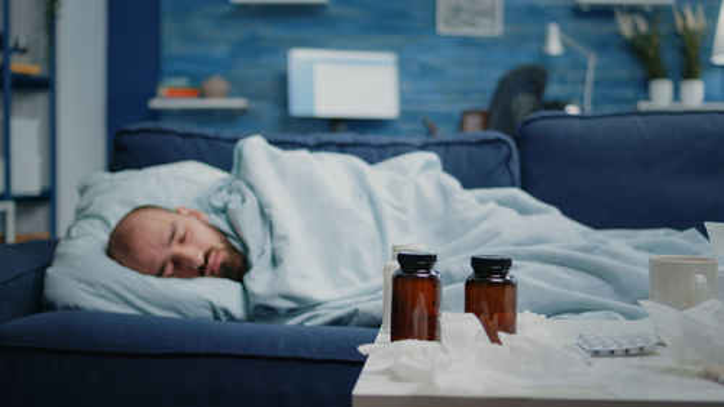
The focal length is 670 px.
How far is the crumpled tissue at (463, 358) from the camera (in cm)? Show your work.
Endpoints: (360, 352), (587, 354)
Real size ~ 20.8 cm
Size in the image = sqrt((587 - 360)**2 + (354 - 352)**2) = 227 px
Distance = focal length * real size / size in the image = 670 * 20.8 / 227 = 61.4 cm
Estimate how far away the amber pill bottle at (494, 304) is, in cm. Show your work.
Endpoints: (495, 255), (493, 343)
Real size ~ 9.5 cm
Size in the image = sqrt((495 - 493)**2 + (343 - 255)**2) = 88 px
Distance = focal length * real size / size in the image = 670 * 9.5 / 88 = 72.3 cm
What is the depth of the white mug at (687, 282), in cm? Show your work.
Endpoints: (648, 282), (717, 282)
Real size ~ 8.1 cm
Size in the image = 717 - 648 = 69 px
Distance = focal length * real size / size in the image = 670 * 8.1 / 69 = 78.7 cm
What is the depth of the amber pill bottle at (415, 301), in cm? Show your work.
Endpoints: (417, 252), (414, 339)
Real size ~ 9.3 cm
Size in the image = sqrt((417 - 414)**2 + (339 - 252)**2) = 87 px
Distance = focal length * real size / size in the image = 670 * 9.3 / 87 = 71.6 cm
